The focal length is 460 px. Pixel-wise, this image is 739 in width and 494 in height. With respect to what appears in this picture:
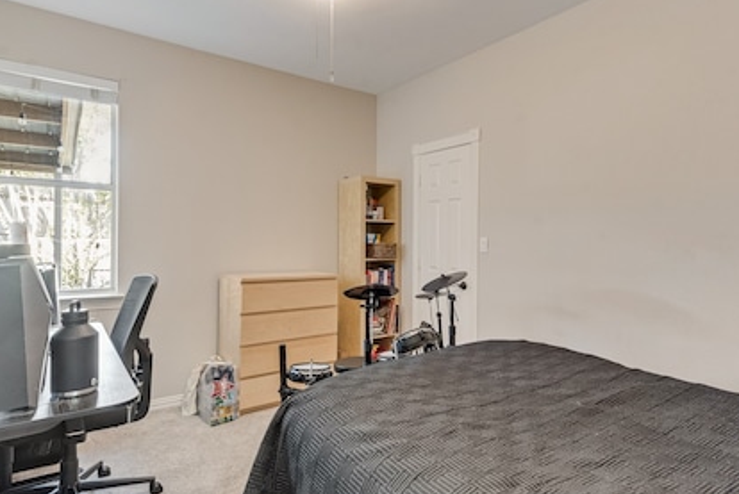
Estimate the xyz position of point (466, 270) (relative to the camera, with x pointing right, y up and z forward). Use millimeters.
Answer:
(761, -178, 3496)

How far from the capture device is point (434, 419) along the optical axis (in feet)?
4.30

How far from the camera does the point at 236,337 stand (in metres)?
3.37

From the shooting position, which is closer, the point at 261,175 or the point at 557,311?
the point at 557,311

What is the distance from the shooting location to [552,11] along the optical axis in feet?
9.20

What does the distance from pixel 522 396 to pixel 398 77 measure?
126 inches

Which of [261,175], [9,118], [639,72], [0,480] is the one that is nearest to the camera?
[0,480]

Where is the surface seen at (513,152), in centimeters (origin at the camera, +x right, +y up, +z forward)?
(101, 66, 315)

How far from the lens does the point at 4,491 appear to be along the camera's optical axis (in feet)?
6.72

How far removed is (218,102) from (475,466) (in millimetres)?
3365

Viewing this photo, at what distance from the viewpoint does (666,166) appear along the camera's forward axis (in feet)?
7.62

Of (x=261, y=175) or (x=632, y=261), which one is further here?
(x=261, y=175)

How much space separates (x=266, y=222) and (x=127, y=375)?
242 cm

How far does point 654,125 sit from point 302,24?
2227 mm

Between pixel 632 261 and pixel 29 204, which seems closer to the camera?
pixel 632 261

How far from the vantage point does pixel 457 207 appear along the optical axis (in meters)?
3.60

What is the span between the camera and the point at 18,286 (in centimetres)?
111

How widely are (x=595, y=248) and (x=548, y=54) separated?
1294 mm

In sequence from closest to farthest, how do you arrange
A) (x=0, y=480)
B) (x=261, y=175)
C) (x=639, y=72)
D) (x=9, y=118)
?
(x=0, y=480), (x=639, y=72), (x=9, y=118), (x=261, y=175)

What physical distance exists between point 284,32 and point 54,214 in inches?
77.3

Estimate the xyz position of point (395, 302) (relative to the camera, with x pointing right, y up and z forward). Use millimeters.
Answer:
(251, -504, 4182)

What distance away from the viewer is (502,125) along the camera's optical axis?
10.6ft

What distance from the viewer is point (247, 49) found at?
3455 mm
